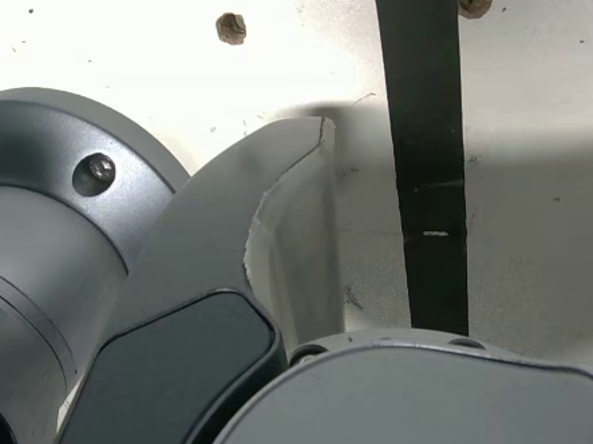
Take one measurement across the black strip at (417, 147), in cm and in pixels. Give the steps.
Actual size ≈ 1.9 cm
Endpoints: (393, 149), (462, 146)
Size in the image = √((462 − 393)² + (149 − 146)²) = 69 px
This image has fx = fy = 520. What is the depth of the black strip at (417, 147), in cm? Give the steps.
Distance from the camera = focal length × actual size / size in the image = 520 × 1.9 / 69 = 14.3 cm
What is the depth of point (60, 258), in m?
0.144
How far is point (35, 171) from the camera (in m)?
0.155
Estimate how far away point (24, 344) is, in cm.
12.6
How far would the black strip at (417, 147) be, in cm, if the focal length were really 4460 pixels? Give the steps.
Distance from the camera = focal length × actual size / size in the image = 4460 × 1.9 / 69 = 122.8 cm
